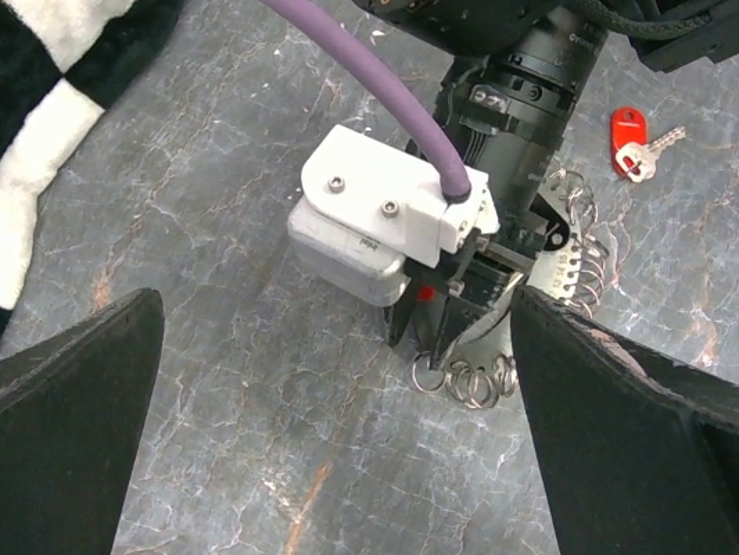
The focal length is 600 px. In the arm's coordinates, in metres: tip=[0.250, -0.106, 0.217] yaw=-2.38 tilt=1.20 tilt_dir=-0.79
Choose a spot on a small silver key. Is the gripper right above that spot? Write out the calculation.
Small silver key: pixel (639, 156)
Spot straight below the gripper: (352, 367)
Error right in the image: about 0.184 m
Error up in the image: about 0.128 m
Image right, in the arm's axes = (cos(yaw), sin(yaw)) = (cos(-2.38), sin(-2.38)) = (-0.724, -0.690)
Image up, in the arm's axes = (-sin(yaw), cos(yaw)) = (0.690, -0.724)
Move = error right * image right + error up * image up = 0.184 * (-0.724, -0.690) + 0.128 * (0.690, -0.724) = (-0.045, -0.220) m
Target = tip + move = (0.250, -0.106) + (-0.045, -0.220) = (0.205, -0.326) m
Length of the move = sqrt((-0.045)^2 + (-0.220)^2) = 0.225 m
Lined up (within 0.02 m)? 0.225 >= 0.02, so no
